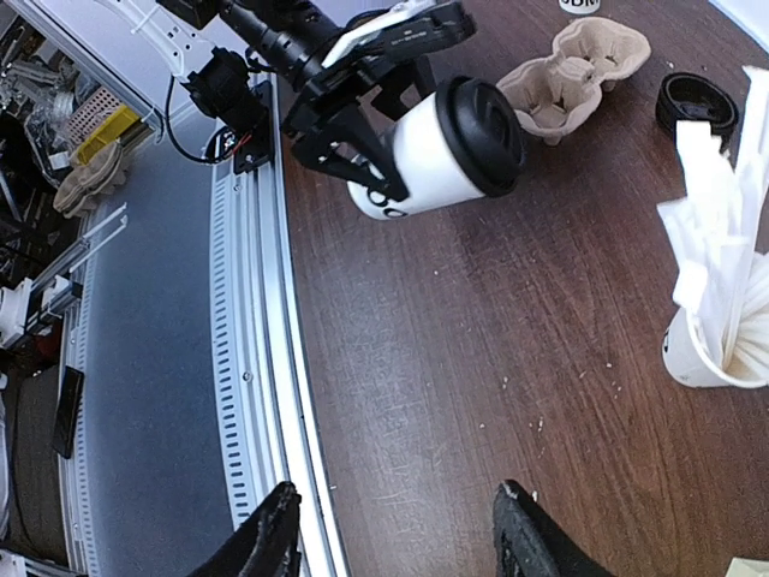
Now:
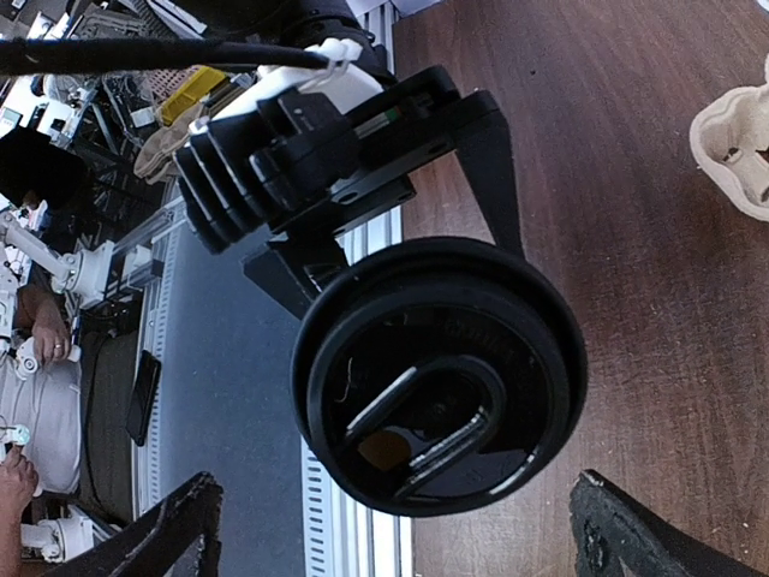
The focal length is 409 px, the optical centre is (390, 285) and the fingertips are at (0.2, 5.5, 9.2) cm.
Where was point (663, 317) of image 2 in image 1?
[491, 224]
